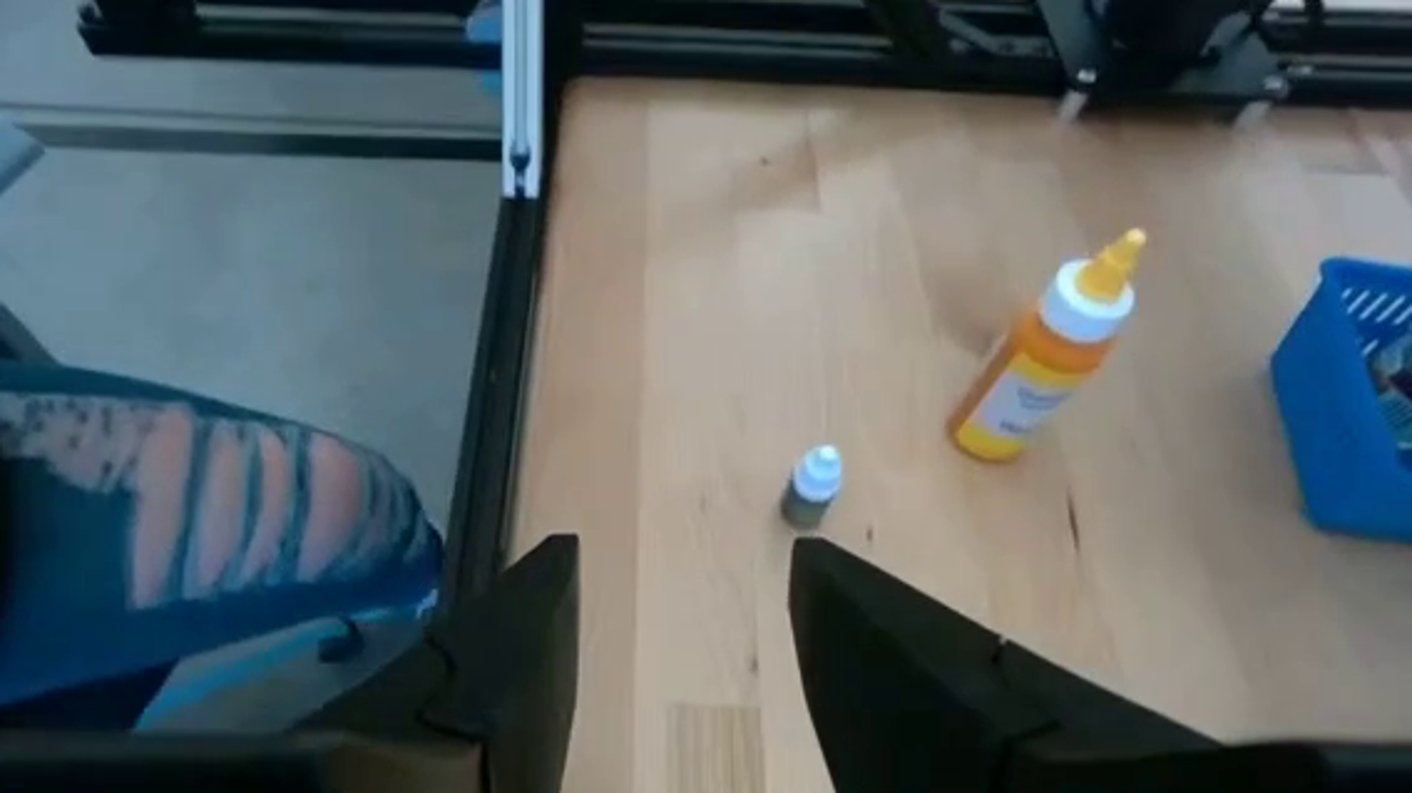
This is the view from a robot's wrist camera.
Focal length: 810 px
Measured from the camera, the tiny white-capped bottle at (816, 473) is 306 mm away.
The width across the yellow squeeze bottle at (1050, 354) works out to 31 mm.
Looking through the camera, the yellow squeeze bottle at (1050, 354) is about 294 mm away.
